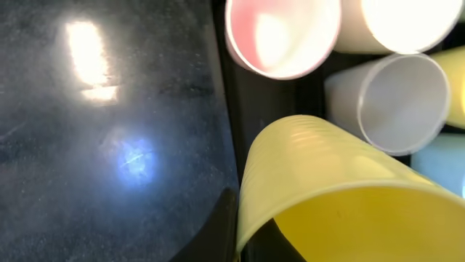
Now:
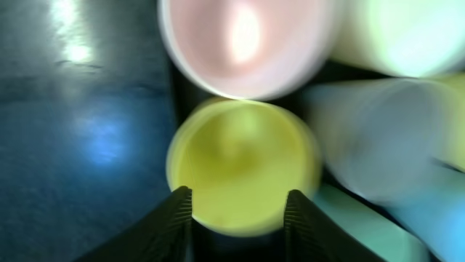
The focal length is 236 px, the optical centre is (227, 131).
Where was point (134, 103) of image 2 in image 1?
[187, 102]
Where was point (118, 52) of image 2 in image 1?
[174, 62]
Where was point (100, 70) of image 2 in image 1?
[162, 78]
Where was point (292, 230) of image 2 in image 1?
on the gripper
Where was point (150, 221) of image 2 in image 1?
on the gripper
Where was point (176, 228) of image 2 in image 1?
on the gripper
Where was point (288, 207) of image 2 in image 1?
on the gripper
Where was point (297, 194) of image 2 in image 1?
on the gripper
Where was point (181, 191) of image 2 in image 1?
on the gripper
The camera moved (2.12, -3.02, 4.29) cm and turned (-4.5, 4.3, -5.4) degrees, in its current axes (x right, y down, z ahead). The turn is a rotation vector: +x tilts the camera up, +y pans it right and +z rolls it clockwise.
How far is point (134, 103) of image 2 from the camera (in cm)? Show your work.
In image 1: (187, 102)
Lens distortion: small
Corrected for the turn = (187, 102) rotated by (4.5, -4.3, 5.4) degrees = (172, 78)
Disparity in x = 172 - 134 = 38 px
Pixels from centre = 172 - 227 = -55 px
Depth = (focal length * move right - pixels from centre * move ahead) / disparity = (236 * 2.12 - (-55) * 4.29) / 38 = (500.32 - (-235.95)) / 38 = 736.27 / 38 = 19.4 cm
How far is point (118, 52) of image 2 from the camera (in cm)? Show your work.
In image 1: (174, 62)
Lens distortion: small
Corrected for the turn = (174, 62) rotated by (4.5, -4.3, 5.4) degrees = (161, 34)
Disparity in x = 161 - 118 = 43 px
Pixels from centre = 161 - 227 = -66 px
Depth = (focal length * move right - pixels from centre * move ahead) / disparity = (236 * 2.12 - (-66) * 4.29) / 43 = (500.32 - (-283.14)) / 43 = 783.46 / 43 = 18.2 cm
